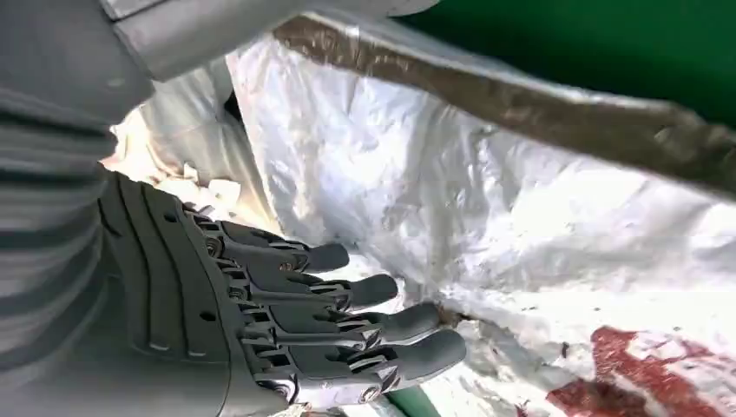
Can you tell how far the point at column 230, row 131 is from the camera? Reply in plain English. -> The depth of the point at column 230, row 131 is 792 mm.
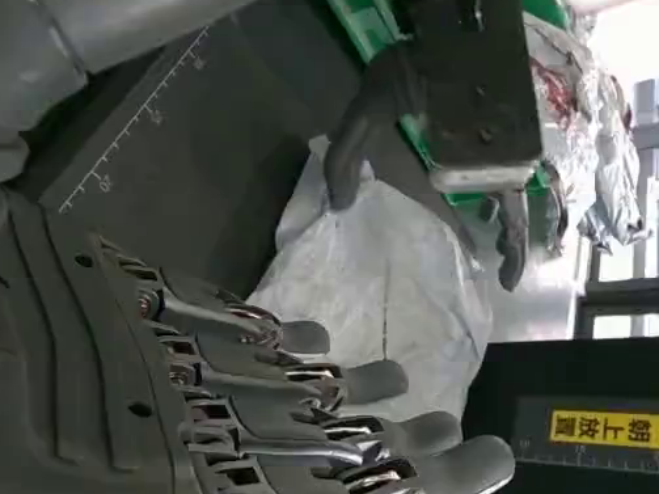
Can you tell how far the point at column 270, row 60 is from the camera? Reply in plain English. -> The depth of the point at column 270, row 60 is 364 mm.
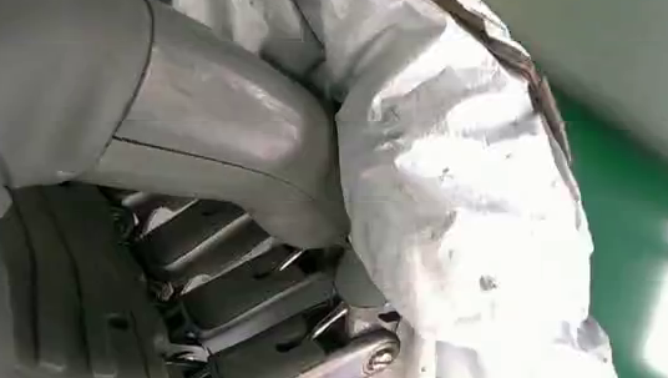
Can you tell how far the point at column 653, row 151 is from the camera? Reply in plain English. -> The depth of the point at column 653, row 151 is 386 mm.
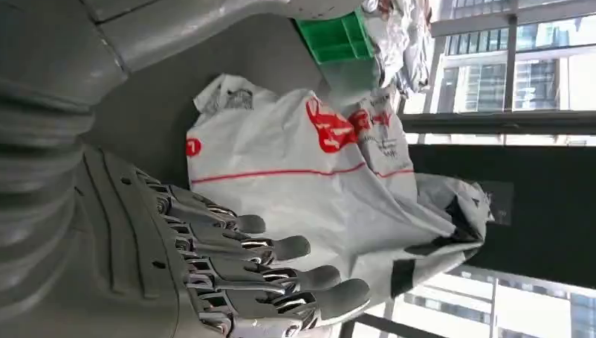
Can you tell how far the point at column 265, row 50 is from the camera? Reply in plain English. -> The depth of the point at column 265, row 50 is 422 mm.
